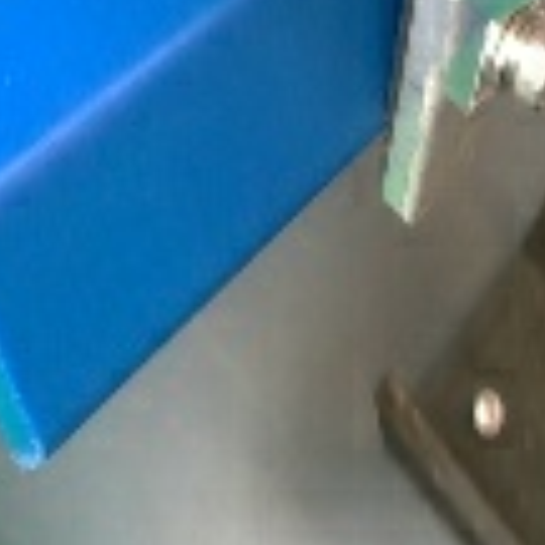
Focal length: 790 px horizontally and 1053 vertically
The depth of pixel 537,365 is 29.1 cm.
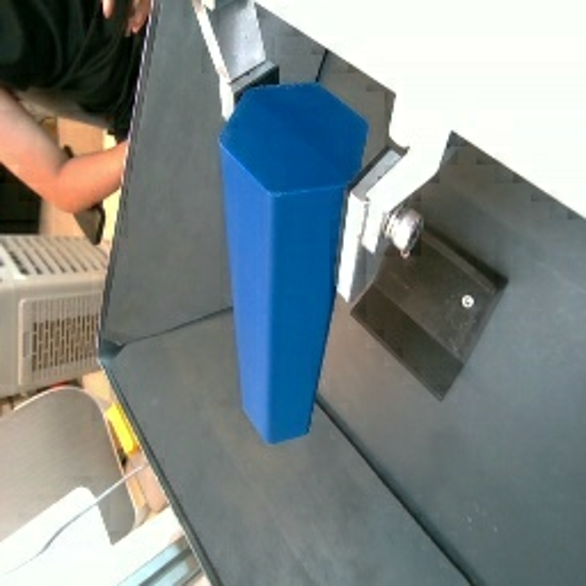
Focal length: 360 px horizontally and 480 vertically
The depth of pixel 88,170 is 79.4 cm.
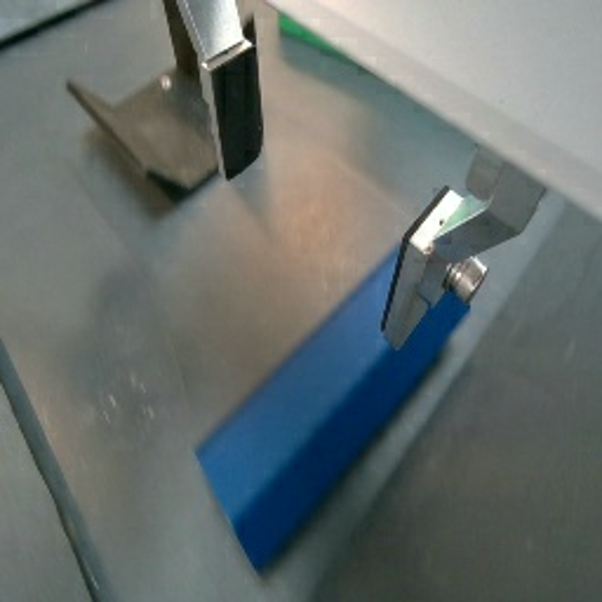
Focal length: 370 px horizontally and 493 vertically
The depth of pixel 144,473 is 19.1 cm.
